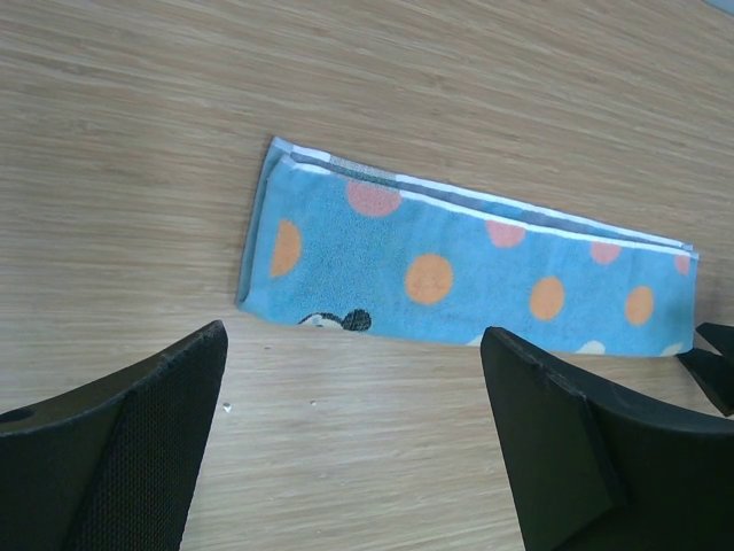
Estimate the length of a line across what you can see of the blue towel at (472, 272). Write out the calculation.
Real span ≈ 13.4 cm
Edge pixels: (455, 342), (492, 196)
Apparent span = √((492 − 455)² + (342 − 196)²) = 151 px
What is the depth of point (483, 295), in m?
0.40
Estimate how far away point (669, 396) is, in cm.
53.5
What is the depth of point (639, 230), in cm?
48.9
